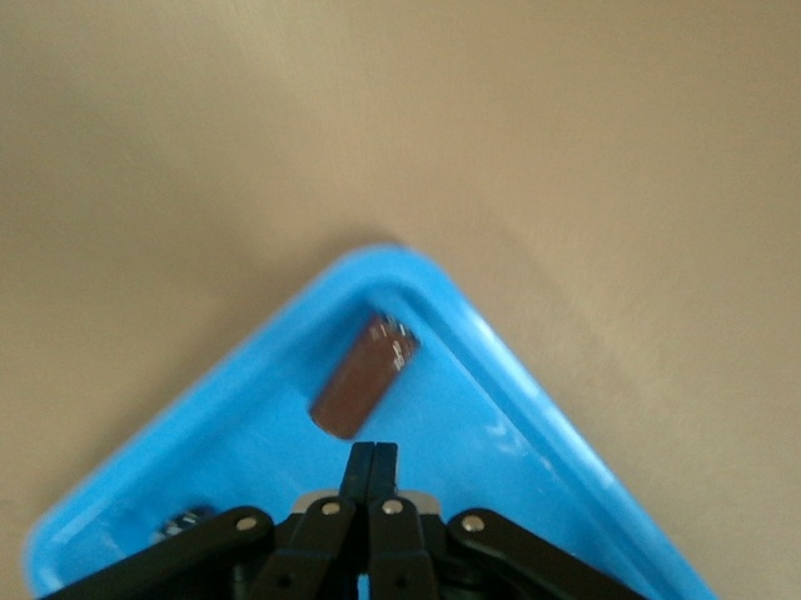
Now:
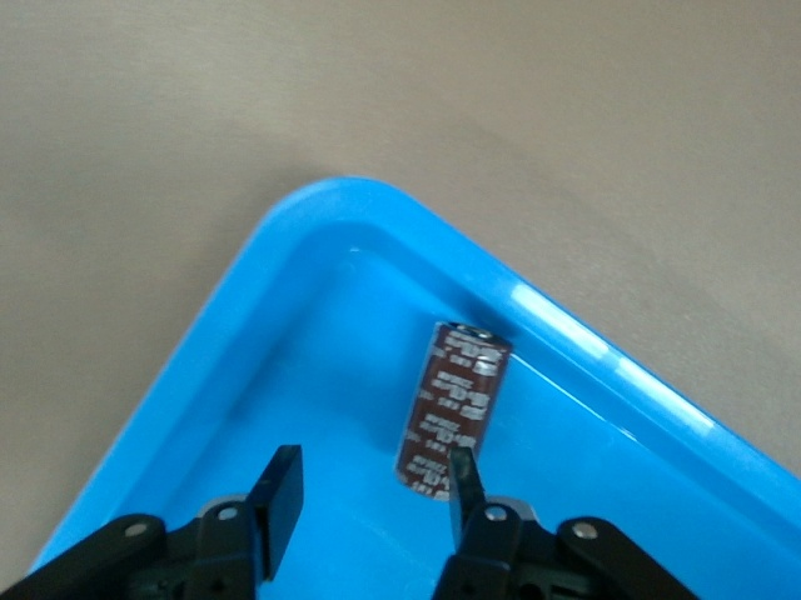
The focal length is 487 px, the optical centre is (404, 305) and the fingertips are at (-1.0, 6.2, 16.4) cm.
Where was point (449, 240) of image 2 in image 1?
[465, 311]
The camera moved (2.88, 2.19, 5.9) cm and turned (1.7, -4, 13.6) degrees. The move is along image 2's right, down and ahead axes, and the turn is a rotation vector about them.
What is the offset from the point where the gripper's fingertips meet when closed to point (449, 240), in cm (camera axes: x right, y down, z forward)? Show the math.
In image 1: (465, 311)
Lens distortion: small
With the camera's turn undone = (465, 311) rotated by (-1.7, 4, -13.6) degrees = (501, 307)
Disparity in y = 307 - 240 = 67 px
Pixels from centre = 307 - 305 = 2 px
Depth = (focal length · move down - pixels from centre · move ahead) / disparity = (487 · 2.19 - 2 · 5.9) / 67 = (1066.53 - 11.8) / 67 = 1054.73 / 67 = 15.7 cm
Right of the camera = (x - centre x) · depth / focal length = (449 - 404) · 15.7 / 487 = 1.5 cm
Down from the camera = (y - centre y) · depth / focal length = (240 - 305) · 15.7 / 487 = -2.1 cm
Offset = (right, down, depth) - fingertips = (1.5, -2.1, 15.7) - (-1.0, 6.2, 16.4) = (2.5, -8.3, -0.7) cm
Between the fingers? no
